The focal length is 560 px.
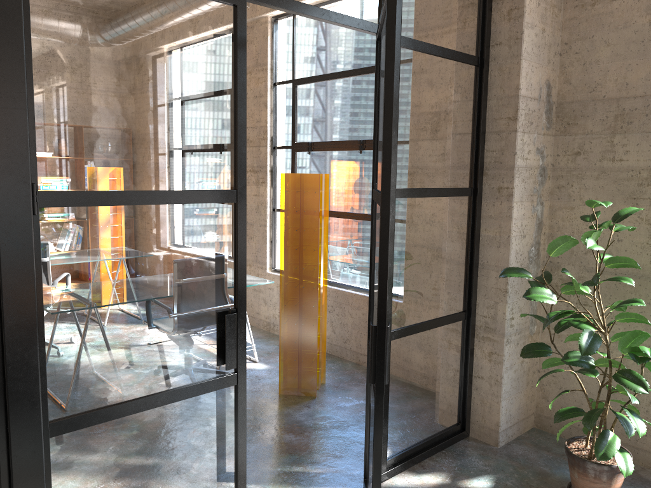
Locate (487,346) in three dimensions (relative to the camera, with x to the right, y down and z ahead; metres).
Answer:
(0.99, 0.63, 3.45)

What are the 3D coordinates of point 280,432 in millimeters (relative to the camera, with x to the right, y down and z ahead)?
(-286, 1202, 3597)

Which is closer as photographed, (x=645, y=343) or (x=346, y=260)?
(x=645, y=343)

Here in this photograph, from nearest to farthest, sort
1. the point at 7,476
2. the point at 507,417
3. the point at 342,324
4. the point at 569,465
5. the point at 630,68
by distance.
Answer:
the point at 7,476 < the point at 569,465 < the point at 630,68 < the point at 507,417 < the point at 342,324

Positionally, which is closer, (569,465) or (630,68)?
(569,465)

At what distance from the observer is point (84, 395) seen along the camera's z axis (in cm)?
192

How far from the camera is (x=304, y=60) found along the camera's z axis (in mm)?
5249

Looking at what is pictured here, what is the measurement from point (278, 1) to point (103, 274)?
127 centimetres

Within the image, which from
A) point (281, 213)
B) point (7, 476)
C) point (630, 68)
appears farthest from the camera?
point (281, 213)

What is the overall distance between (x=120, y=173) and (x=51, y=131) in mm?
252

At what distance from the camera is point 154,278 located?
205 cm

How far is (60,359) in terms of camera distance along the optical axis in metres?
1.85

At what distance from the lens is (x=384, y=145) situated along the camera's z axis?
1.99 meters

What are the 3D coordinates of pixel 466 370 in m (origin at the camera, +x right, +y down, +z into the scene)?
(0.88, 0.79, 3.52)

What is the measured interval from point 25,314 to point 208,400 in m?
0.81

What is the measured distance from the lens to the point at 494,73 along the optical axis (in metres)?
3.28

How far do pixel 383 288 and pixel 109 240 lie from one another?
3.20 ft

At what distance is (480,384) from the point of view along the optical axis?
350cm

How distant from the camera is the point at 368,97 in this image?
4.70 meters

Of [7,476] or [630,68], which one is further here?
[630,68]

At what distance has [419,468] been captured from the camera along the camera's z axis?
318 centimetres

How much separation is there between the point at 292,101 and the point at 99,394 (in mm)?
3958

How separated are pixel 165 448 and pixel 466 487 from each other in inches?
66.4
